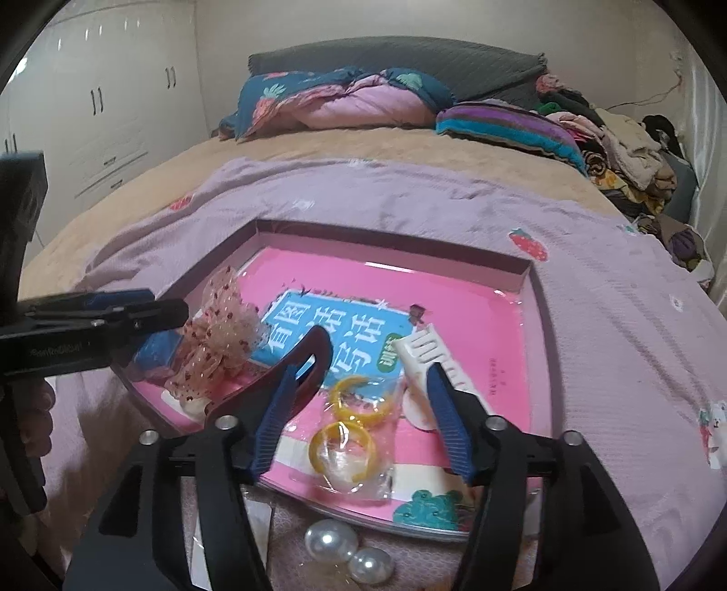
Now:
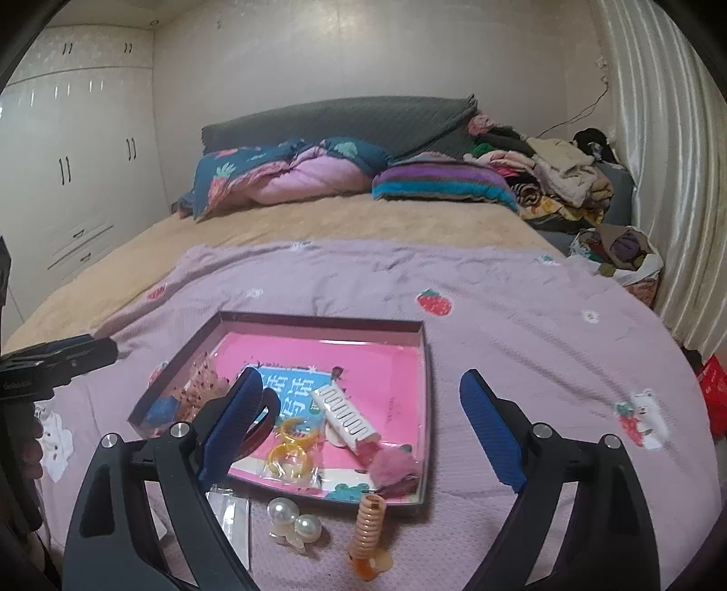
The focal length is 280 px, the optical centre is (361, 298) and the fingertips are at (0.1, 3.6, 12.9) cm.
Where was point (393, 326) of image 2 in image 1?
[492, 261]
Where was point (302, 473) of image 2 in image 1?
[367, 473]
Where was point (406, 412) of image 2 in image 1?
[513, 383]
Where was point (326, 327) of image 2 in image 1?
[401, 249]
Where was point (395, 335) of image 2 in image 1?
[493, 273]
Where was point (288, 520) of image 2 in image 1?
[340, 557]
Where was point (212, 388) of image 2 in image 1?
[230, 319]
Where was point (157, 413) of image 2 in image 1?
[147, 352]
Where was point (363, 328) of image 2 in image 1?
[451, 257]
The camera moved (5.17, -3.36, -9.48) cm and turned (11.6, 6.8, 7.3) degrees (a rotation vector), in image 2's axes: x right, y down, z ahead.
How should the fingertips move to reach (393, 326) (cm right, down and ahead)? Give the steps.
Same point in image 1: (492, 261)
Lens distortion: too large to triangulate
Depth by eye ≈ 35.1 cm
Right of the camera = (x - centre x) × depth / focal length = (393 - 361) × 35.1 / 280 = 4.0 cm
Down from the camera = (y - centre y) × depth / focal length = (326 - 298) × 35.1 / 280 = 3.5 cm
From the fingertips = (right, down, depth) - fingertips = (4.0, 3.5, 35.1) - (0.1, 3.6, 12.9) = (3.9, -0.1, 22.2) cm
Between the fingers? no
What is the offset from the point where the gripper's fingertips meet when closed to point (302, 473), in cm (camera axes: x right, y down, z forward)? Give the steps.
Same point in image 1: (367, 473)
Lens distortion: too large to triangulate
Depth by eye ≈ 19.6 cm
Right of the camera ≈ -4.9 cm
Down from the camera ≈ 14.5 cm
From the fingertips = (right, down, depth) - fingertips = (-4.9, 14.5, 19.6) - (0.1, 3.6, 12.9) = (-5.0, 10.9, 6.7) cm
Between the fingers? no
